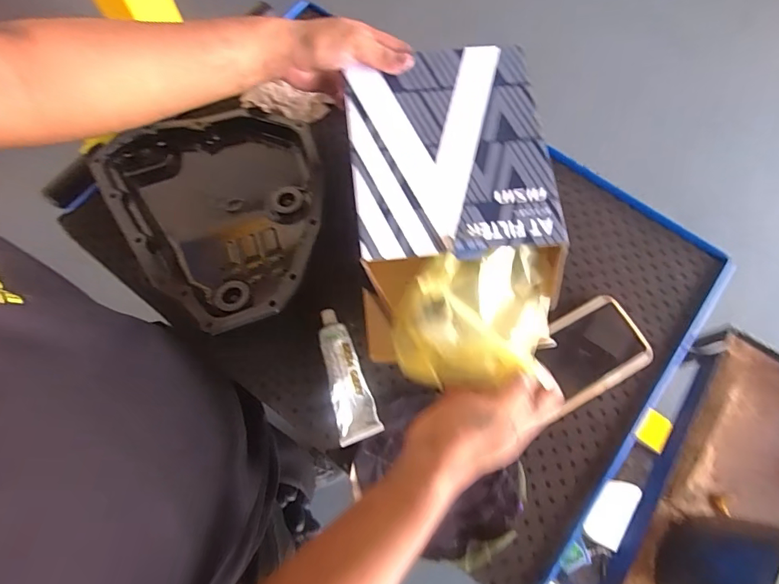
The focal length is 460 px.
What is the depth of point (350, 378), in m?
0.484
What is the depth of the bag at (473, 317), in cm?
43.0
